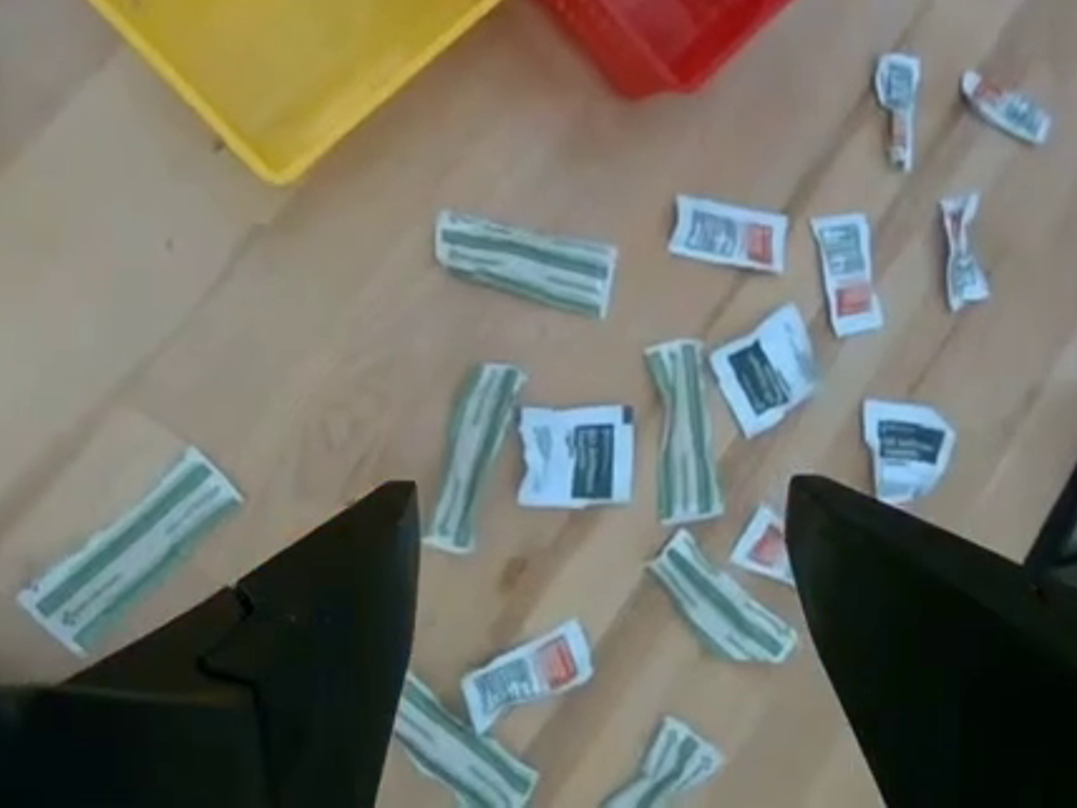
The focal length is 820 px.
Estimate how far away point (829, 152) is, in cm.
42.6
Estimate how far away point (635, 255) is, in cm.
39.5
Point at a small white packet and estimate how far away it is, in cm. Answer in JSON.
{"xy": [547, 668], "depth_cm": 37.1}
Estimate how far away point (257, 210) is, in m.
0.350
